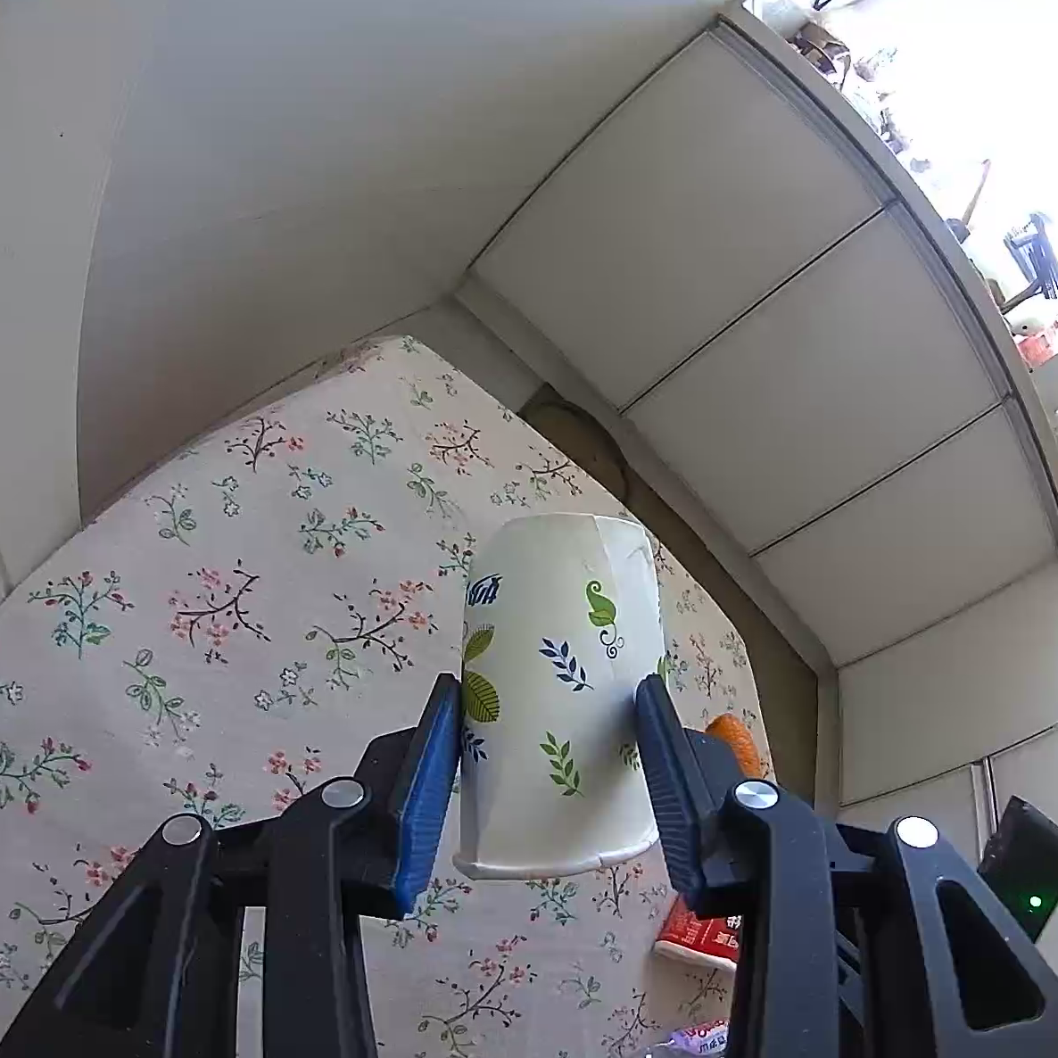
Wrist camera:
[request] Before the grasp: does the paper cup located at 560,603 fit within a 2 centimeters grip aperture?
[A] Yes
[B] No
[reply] [B] No
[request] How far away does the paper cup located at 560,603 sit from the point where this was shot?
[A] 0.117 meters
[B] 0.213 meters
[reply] [A] 0.117 meters
